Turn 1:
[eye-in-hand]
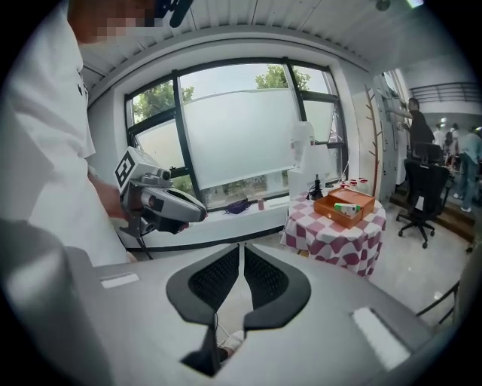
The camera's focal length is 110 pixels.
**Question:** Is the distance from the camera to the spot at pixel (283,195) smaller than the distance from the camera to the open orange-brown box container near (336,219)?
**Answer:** nope

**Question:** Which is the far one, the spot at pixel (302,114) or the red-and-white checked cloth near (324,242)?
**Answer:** The farther one is the spot at pixel (302,114).

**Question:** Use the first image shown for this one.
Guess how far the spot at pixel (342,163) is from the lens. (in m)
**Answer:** Around 1.70 m.

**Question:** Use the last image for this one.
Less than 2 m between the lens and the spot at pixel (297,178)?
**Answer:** yep

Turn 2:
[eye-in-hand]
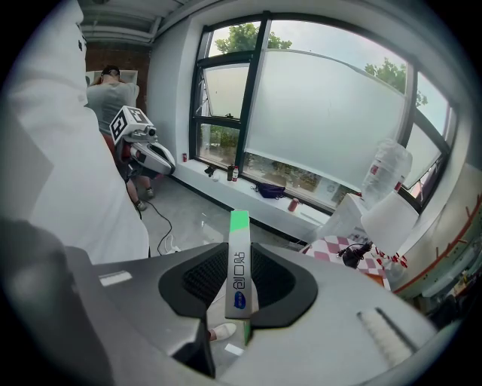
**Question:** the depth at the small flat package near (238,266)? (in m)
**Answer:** I'd say 0.09 m.

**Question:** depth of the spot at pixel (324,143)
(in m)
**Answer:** Maybe 0.98 m.

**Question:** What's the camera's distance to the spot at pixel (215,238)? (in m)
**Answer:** The depth is 1.17 m.

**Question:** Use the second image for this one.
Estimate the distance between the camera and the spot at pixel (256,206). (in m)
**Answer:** Close to 1.29 m.

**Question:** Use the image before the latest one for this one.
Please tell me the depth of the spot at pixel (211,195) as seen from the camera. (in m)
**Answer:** 1.71 m from the camera.

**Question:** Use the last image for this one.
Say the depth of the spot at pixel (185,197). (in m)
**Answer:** It's roughly 1.64 m from the lens.

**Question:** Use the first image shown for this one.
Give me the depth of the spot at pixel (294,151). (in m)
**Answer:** It's about 1.03 m away.

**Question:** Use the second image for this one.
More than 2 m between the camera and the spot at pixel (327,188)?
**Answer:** nope

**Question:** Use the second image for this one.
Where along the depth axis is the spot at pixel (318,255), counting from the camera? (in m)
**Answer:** Roughly 0.40 m.

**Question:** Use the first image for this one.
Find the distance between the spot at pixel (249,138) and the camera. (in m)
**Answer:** The depth is 1.49 m.

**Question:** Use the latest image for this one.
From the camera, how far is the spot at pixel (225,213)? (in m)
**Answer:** The spot at pixel (225,213) sits about 1.51 m away.

